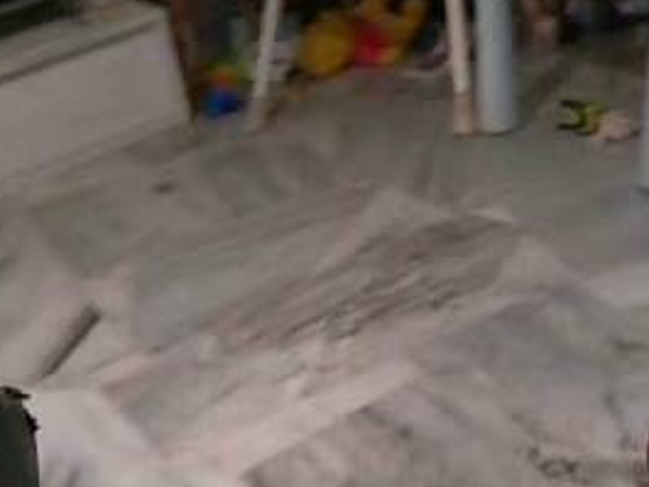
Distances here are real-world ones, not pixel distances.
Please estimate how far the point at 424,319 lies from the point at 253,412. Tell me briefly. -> roughly 0.31 metres
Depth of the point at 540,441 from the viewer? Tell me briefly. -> I'd say 1.20 metres.
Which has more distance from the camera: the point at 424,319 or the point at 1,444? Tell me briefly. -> The point at 424,319 is deeper.
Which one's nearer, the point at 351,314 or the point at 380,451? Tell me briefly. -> The point at 380,451 is nearer the lens.
